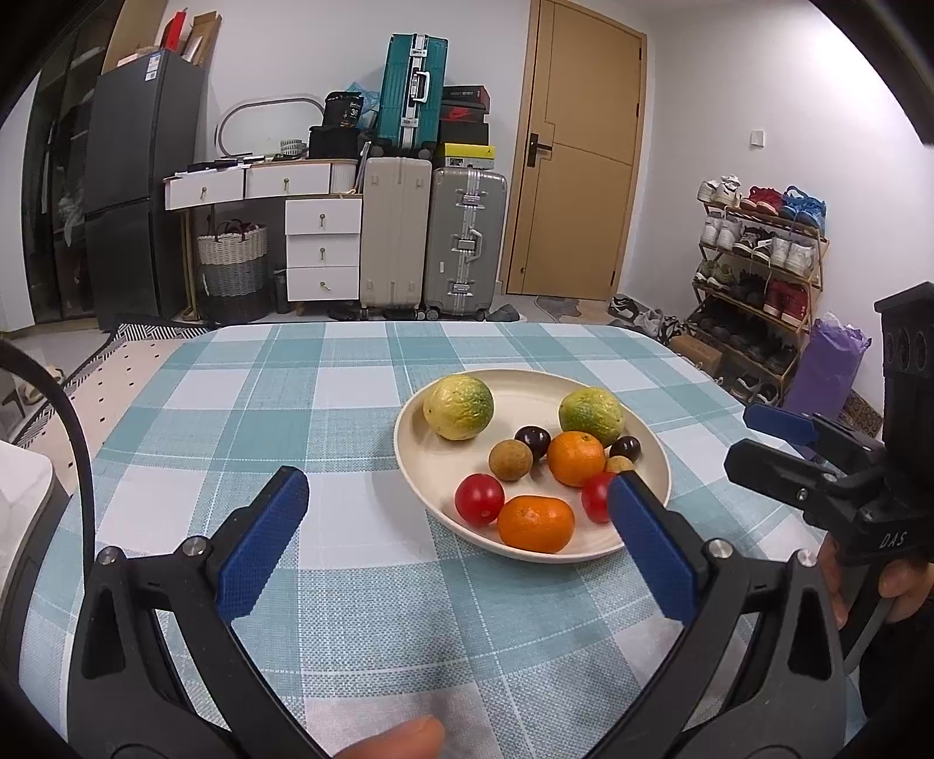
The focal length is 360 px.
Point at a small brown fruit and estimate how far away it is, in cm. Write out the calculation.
Location: (511, 457)
Edge pixels: (498, 443), (522, 476)
Apparent size = sqrt((522 - 498)^2 + (476 - 443)^2) = 41 px
Real size: about 3.0 cm
Depth = focal length * real size / apparent size = 360 * 3.0 / 41 = 26.3 cm
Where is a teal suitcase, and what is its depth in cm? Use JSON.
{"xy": [413, 80], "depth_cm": 137.7}
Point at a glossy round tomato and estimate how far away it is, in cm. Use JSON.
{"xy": [595, 488], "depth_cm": 22.6}
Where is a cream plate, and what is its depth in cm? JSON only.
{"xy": [432, 465], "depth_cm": 27.0}
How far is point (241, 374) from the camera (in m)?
0.354
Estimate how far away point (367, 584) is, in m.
0.177
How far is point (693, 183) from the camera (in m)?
1.795
